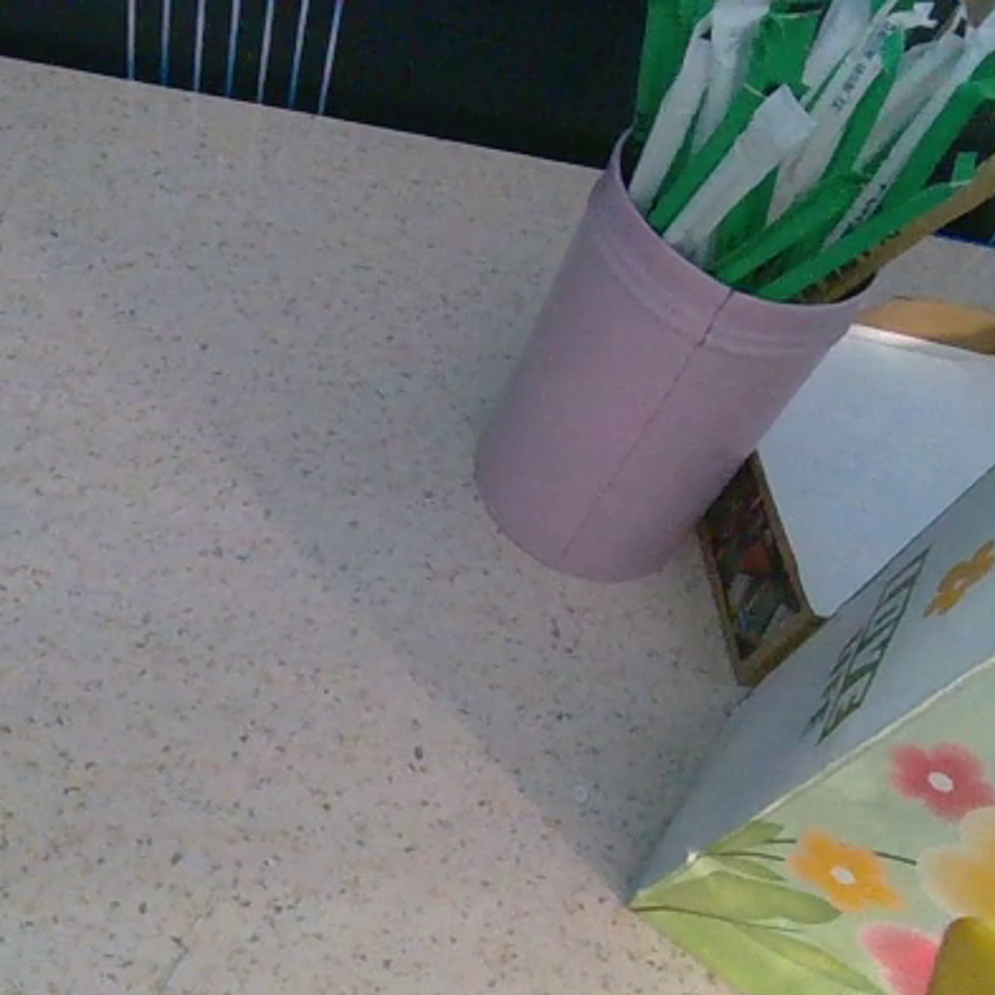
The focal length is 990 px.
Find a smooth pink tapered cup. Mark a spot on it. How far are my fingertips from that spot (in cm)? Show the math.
Where the fingertips would meet: at (438, 968), depth ≈ 9.3 cm
Smooth pink tapered cup: at (654, 378), depth ≈ 34.2 cm
Forward = object depth − fingertip depth = 34.2 − 9.3 = 24.9 cm
Right of the fingertips ≈ 7.8 cm
Down from the fingertips ≈ -11.3 cm
Straight-line distance = √(forward² + right² + down²) = √(24.9² + 7.8² + (-11.3)²) = 28.4 cm
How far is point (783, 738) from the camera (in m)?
0.310
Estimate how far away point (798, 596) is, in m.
0.386
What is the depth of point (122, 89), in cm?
54.3
